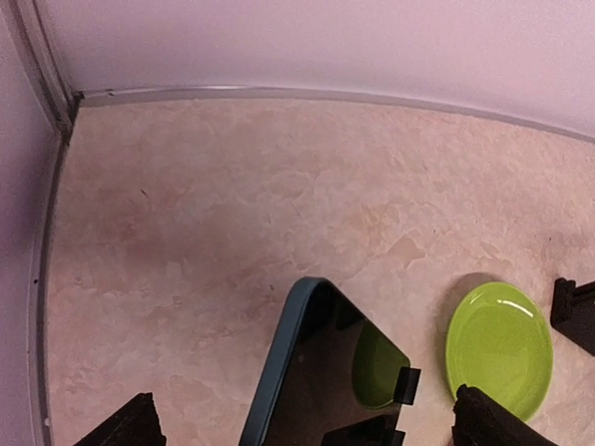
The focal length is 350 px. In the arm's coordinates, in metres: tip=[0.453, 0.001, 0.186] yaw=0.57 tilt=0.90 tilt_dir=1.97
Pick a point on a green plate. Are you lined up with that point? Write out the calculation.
Green plate: pixel (497, 341)
Where the gripper would land if lowered vertically: (301, 413)
Offset right in the picture ≈ 0.235 m
Offset up in the picture ≈ 0.039 m
Picture right, in the arm's axes = (cos(yaw), sin(yaw)) = (cos(0.57), sin(0.57)) = (0.842, 0.540)
Picture up, in the arm's axes = (-sin(yaw), cos(yaw)) = (-0.540, 0.842)
Move = offset right × picture right + offset up × picture up = 0.235 × (0.842, 0.540) + 0.039 × (-0.540, 0.842) = (0.177, 0.160) m
Goal = tip + move = (0.453, 0.001) + (0.177, 0.160) = (0.630, 0.161) m
Distance to move = √(0.177² + 0.160²) = 0.239 m
Lined up (within 0.02 m)? 0.239 ≥ 0.02, so no
